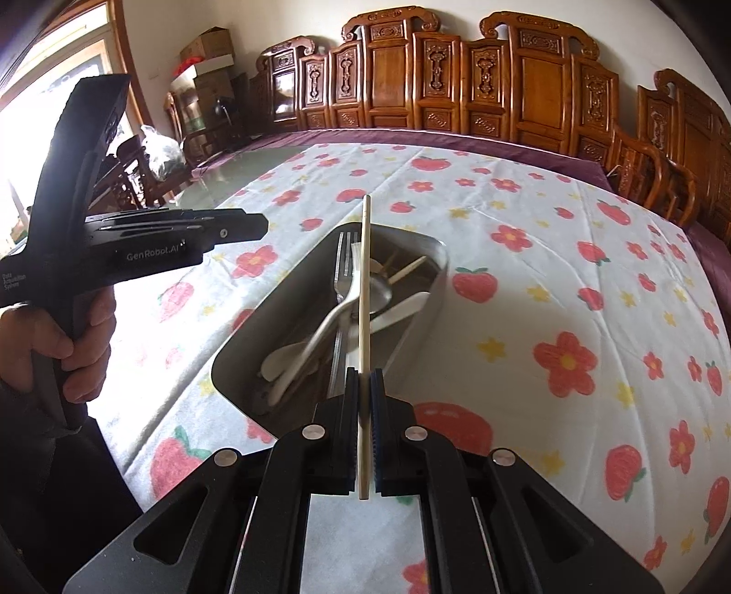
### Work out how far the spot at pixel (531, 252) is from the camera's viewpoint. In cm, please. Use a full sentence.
Looking through the camera, the spot at pixel (531, 252) is about 29.6 cm away.

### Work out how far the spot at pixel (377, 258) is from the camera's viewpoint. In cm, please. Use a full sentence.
Looking through the camera, the spot at pixel (377, 258) is about 29.0 cm away.

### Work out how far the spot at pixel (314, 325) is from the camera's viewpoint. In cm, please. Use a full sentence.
Looking through the camera, the spot at pixel (314, 325) is about 26.9 cm away.

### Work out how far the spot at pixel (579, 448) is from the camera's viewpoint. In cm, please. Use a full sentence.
Looking through the camera, the spot at pixel (579, 448) is about 15.0 cm away.

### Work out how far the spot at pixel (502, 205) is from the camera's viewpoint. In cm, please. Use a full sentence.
Looking through the camera, the spot at pixel (502, 205) is about 37.2 cm away.

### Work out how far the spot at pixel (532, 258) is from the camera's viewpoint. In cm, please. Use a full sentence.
Looking through the camera, the spot at pixel (532, 258) is about 28.9 cm away.

